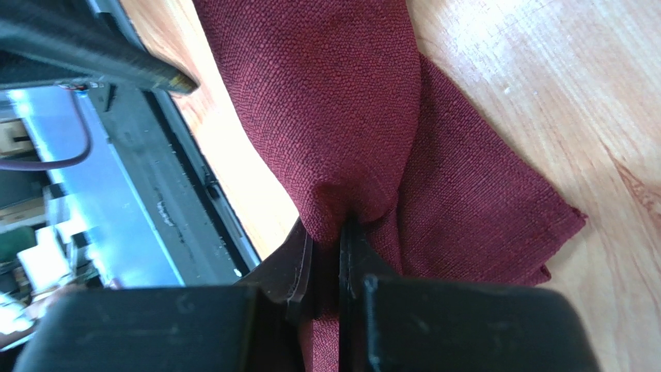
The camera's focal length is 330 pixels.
Report the depth value at the surface at (312, 163). (Unit: mm) Answer: 106 millimeters
Report the depth value at the surface at (585, 106). (Unit: mm) Answer: 92 millimeters
Report the depth value at the napkin located at (334, 101). (Unit: mm) Answer: 105 millimeters
